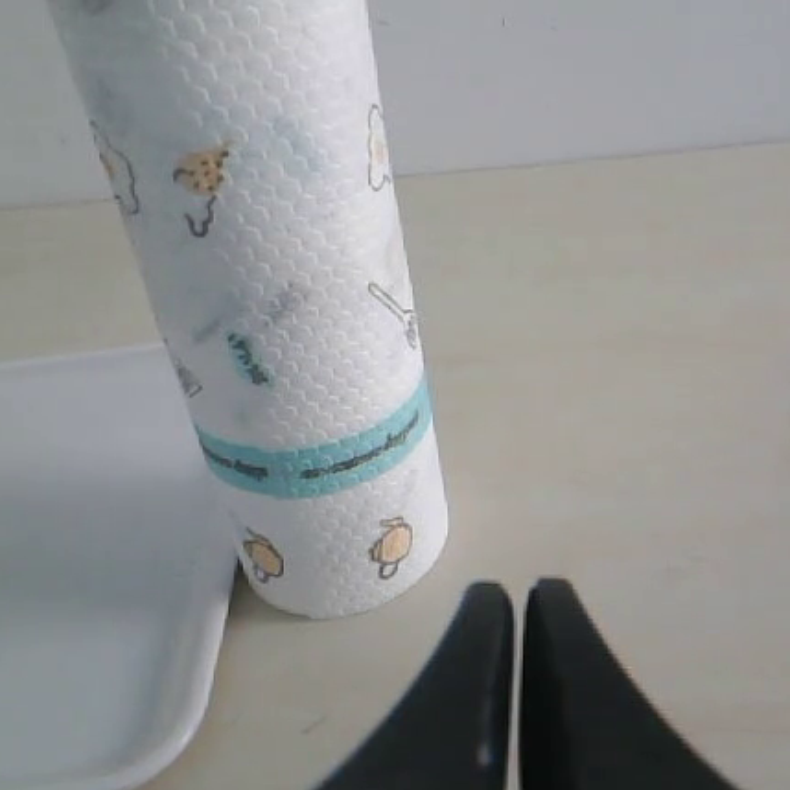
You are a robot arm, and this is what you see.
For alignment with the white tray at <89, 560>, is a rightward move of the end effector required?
No
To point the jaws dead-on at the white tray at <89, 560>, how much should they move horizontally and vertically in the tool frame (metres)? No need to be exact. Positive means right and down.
[-0.18, 0.12]
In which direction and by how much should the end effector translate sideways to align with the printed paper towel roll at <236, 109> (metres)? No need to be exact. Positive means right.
-0.07
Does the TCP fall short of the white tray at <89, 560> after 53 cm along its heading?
No
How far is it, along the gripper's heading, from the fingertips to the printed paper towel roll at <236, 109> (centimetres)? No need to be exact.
14
